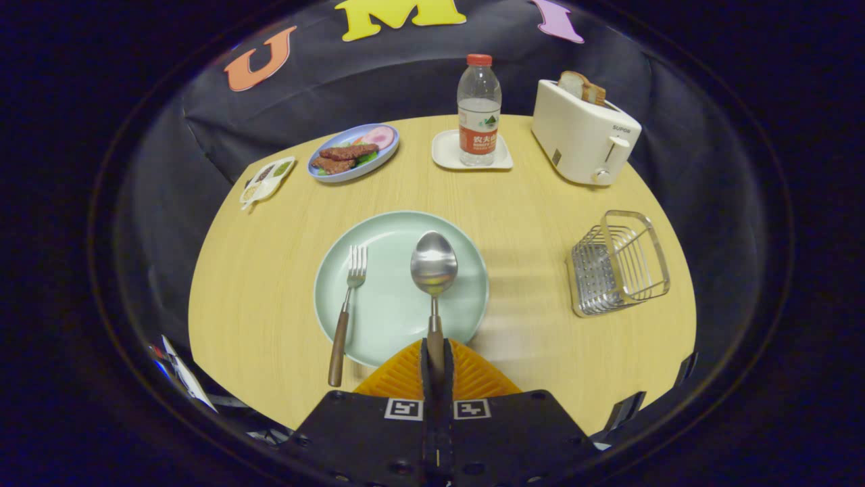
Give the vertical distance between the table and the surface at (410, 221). 0.8 inches
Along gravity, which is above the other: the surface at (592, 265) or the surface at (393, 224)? The surface at (592, 265)
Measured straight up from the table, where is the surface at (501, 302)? 0.0 inches
